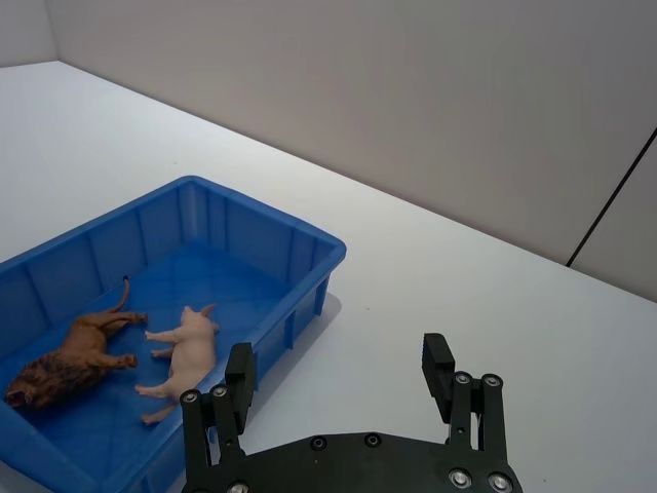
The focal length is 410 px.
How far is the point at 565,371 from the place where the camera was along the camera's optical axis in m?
0.36

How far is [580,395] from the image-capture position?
1.118 ft

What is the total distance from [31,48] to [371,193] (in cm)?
71.1

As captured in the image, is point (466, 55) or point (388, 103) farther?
point (388, 103)

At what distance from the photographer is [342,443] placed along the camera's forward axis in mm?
112

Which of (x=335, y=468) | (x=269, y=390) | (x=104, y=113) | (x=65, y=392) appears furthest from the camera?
(x=104, y=113)

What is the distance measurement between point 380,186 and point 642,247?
31.8 cm

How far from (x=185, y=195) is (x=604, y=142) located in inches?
17.06

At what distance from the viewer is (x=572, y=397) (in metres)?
0.34

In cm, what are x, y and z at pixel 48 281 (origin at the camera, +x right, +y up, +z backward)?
(-20.4, -2.6, -29.4)

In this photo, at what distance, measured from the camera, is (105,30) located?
2.308ft

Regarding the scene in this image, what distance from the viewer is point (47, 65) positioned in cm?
77.3

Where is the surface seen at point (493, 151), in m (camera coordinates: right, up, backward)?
(0.200, 0.114, -0.480)

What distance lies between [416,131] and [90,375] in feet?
1.43

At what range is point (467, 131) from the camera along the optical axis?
0.48m

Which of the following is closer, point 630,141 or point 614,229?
point 630,141

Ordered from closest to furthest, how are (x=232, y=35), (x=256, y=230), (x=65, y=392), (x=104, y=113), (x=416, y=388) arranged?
(x=65, y=392), (x=416, y=388), (x=256, y=230), (x=232, y=35), (x=104, y=113)

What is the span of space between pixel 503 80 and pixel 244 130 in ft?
1.28

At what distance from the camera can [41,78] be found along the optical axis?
2.343 ft

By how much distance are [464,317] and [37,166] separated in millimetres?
533

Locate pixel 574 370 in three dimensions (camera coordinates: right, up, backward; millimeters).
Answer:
(225, -112, -363)

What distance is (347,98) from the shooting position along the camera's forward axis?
54.0 cm

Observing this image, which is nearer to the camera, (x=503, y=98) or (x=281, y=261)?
(x=281, y=261)
